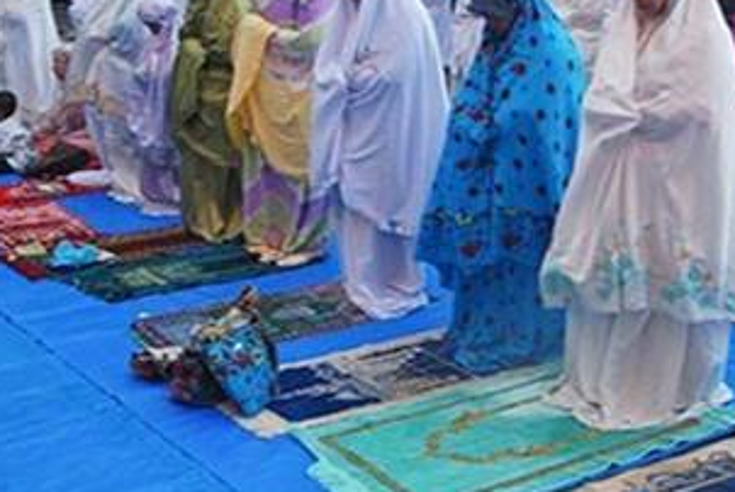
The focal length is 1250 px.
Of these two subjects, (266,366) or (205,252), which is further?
(205,252)

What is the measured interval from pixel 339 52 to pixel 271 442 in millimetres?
1843

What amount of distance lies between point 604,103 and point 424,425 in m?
1.15

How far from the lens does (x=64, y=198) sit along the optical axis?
7441mm

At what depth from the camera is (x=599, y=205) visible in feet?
12.5

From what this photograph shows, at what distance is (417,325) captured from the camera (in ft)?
16.4

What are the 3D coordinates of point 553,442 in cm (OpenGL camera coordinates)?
(57, -60, -382)

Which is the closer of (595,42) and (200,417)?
(200,417)

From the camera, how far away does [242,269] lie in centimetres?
581

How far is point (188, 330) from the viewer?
16.3 feet

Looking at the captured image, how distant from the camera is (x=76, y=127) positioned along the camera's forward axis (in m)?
8.31

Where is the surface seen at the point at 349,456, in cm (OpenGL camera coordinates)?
(-6, -64, -377)

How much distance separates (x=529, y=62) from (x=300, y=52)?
170 centimetres

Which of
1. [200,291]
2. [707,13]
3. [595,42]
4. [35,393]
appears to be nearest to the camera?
[707,13]

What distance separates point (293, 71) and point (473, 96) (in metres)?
1.54

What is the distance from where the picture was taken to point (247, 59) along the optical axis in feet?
18.6

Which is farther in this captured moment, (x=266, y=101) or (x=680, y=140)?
(x=266, y=101)

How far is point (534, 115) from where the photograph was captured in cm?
408

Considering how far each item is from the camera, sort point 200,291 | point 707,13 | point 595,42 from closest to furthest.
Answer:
1. point 707,13
2. point 200,291
3. point 595,42

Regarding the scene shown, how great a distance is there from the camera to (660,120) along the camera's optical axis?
3.65 m

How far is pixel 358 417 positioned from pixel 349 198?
1.27 meters

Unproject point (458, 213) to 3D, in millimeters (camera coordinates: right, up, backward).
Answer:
(312, 112, -4295)

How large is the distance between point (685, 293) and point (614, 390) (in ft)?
1.46
